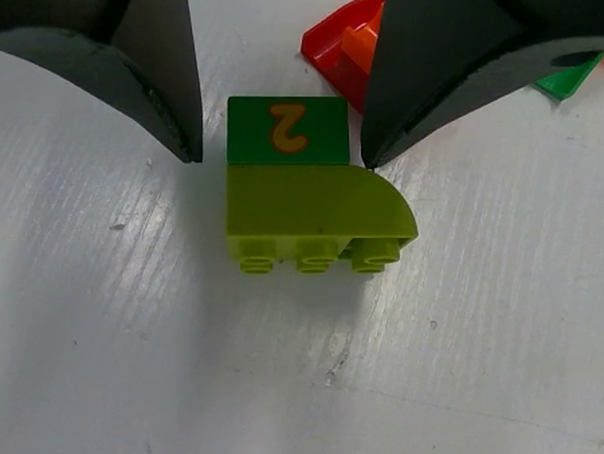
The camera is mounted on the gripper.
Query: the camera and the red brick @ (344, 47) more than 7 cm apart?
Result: Yes.
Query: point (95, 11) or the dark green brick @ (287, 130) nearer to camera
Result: Point (95, 11).
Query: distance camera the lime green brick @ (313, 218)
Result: 12.8 cm.
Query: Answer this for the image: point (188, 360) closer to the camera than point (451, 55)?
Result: No.
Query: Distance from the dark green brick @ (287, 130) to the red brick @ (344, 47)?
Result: 3.7 cm.
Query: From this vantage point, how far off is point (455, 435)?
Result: 15.0 cm.
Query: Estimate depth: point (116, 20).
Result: 7.0 cm.
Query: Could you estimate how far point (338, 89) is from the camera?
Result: 17.0 cm.
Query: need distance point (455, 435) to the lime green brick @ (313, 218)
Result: 7.5 cm.
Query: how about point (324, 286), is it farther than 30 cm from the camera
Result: No.
